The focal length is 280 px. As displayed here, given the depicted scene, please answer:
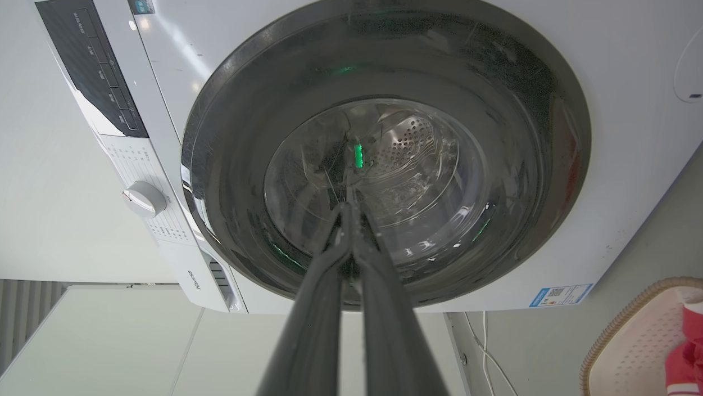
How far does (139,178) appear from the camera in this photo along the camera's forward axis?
0.389 metres

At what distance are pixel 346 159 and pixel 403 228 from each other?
0.161 m

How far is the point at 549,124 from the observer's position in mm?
285

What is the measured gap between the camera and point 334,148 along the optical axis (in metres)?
0.381

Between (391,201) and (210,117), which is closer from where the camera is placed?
(210,117)

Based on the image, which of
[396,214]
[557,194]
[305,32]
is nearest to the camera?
[305,32]

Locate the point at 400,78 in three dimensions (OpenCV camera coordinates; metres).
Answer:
(0.046, -0.114, 0.262)

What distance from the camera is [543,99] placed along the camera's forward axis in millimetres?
272

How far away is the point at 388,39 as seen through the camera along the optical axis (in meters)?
0.240

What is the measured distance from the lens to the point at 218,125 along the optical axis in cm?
28.1

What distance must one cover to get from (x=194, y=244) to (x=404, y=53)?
0.420 m

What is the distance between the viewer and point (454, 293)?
18.28 inches

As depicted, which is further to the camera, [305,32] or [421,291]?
[421,291]

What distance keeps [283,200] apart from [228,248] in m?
0.101

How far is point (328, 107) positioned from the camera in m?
0.277

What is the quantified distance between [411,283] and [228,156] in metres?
0.350

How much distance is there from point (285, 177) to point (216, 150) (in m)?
0.102

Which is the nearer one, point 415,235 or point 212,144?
point 212,144

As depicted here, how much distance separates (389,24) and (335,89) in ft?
0.236

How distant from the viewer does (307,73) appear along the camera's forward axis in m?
0.256

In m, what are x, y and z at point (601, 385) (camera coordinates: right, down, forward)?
(0.400, 0.301, 0.428)

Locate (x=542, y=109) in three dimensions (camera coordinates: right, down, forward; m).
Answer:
(0.191, -0.089, 0.277)

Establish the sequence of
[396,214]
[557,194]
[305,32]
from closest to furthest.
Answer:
1. [305,32]
2. [557,194]
3. [396,214]
